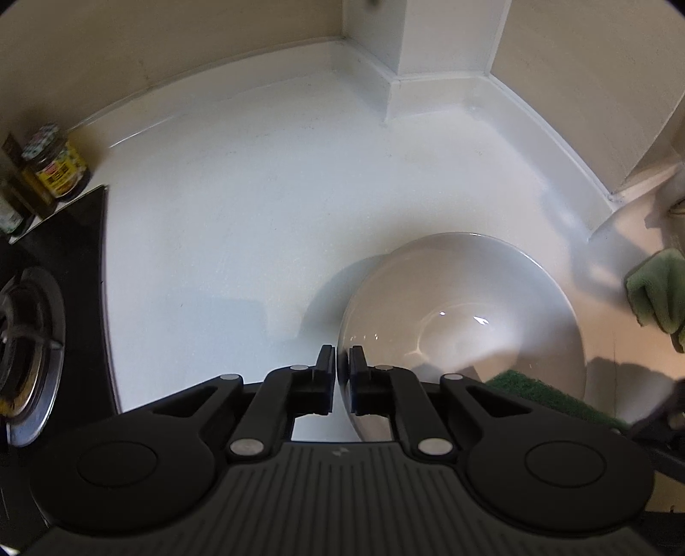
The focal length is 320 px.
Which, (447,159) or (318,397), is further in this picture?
(447,159)

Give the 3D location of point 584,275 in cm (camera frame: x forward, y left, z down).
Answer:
(26.4, -24.4, -0.8)

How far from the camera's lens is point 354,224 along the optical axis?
27.9 cm

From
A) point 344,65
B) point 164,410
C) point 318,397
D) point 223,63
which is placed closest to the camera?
point 164,410

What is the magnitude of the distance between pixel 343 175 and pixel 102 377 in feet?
0.942

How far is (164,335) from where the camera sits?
0.230 m

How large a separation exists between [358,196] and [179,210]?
175 mm

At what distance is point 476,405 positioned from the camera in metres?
0.078

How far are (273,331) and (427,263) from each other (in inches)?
4.85

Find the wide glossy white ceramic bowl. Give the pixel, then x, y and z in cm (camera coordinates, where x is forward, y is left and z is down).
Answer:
(463,316), at (20.5, -7.8, 2.2)

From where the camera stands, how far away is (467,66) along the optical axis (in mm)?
311

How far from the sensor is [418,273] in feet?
0.610

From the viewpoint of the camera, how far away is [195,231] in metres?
0.271

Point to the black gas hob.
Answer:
(51, 299)

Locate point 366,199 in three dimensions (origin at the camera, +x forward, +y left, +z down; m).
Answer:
(0.292, -0.020, -0.077)

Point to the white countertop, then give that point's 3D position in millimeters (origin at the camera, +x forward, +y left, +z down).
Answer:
[256,213], at (281, 79, -62)

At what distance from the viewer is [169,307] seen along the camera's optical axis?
0.788 ft

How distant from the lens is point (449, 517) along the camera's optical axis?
4.2 cm

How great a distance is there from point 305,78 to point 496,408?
0.447 meters

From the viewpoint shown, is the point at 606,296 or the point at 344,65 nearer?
the point at 606,296
